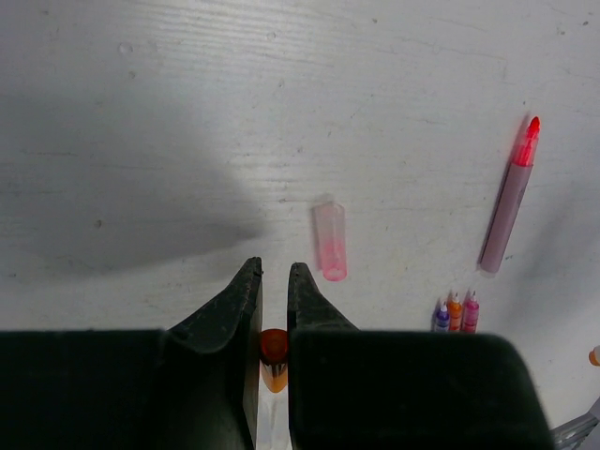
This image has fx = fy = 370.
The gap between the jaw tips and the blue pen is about 15.5 centimetres.
